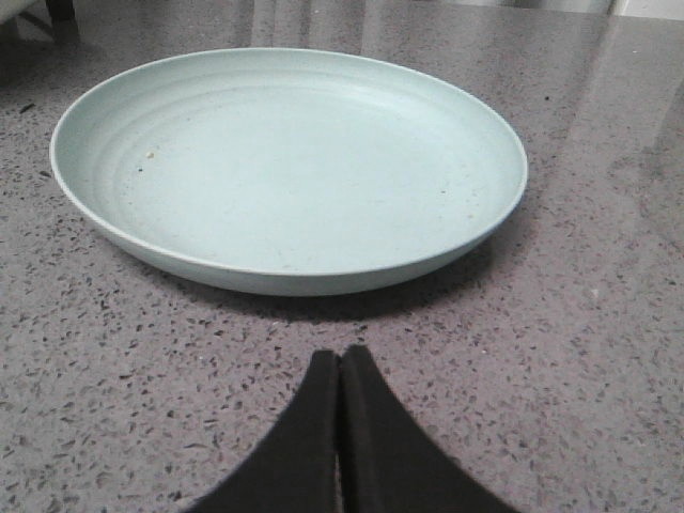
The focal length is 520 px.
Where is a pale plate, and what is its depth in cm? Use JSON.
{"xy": [283, 171], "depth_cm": 25.2}
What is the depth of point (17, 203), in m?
0.22
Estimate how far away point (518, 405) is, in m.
0.16
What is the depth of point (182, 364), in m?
0.17
